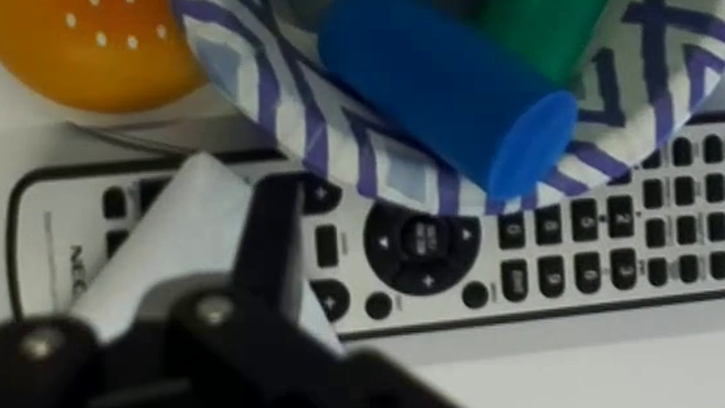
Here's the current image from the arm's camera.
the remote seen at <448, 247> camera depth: 25cm
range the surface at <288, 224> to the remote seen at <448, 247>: 12cm
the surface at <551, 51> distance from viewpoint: 22cm
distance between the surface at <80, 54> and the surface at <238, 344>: 14cm
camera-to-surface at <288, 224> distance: 14cm
